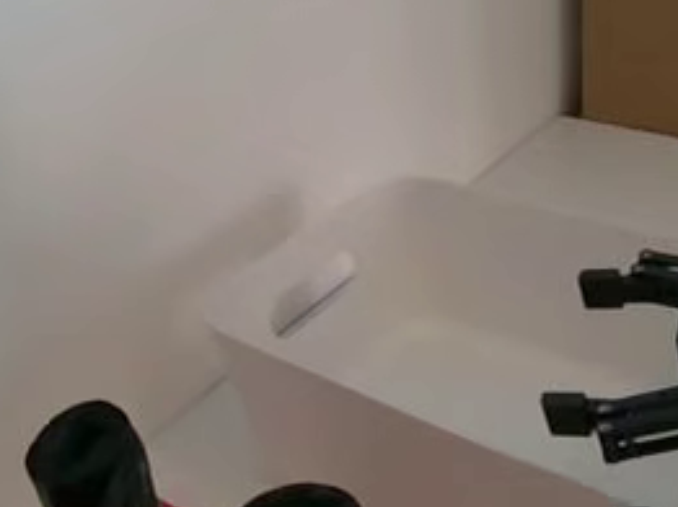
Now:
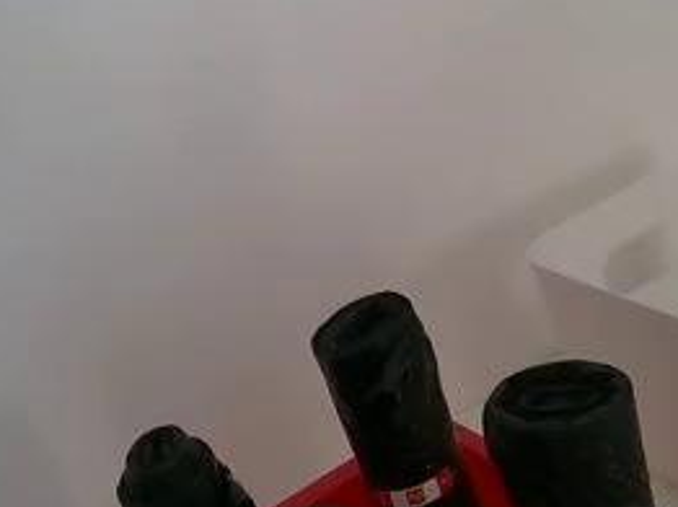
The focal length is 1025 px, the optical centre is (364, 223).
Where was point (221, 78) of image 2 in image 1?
out of view
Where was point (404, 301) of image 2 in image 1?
[116, 410]
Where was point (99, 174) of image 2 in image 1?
out of view
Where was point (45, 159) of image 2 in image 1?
out of view
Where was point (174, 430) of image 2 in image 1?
out of view
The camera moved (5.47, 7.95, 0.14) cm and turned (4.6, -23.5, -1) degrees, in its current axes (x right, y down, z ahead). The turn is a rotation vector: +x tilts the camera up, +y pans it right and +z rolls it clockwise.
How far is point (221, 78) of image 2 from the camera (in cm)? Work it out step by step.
In image 1: out of view, so can't triangulate
Depth by eye ≈ 51.9 cm
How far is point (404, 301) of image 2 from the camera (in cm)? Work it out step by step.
In image 1: (116, 410)
Lens distortion: small
Without the rotation = (116, 410) rotated by (-4.6, 23.5, 1) degrees = (538, 494)
Shift in y = 494 - 301 = 193 px
Pixels from centre = 494 - 223 = 271 px
Depth = (focal length × move down - pixels from centre × move ahead) / shift = (1025 × 7.95 - 271 × 0.14) / 193 = (8148.75 - 37.94) / 193 = 8110.81 / 193 = 42.0 cm
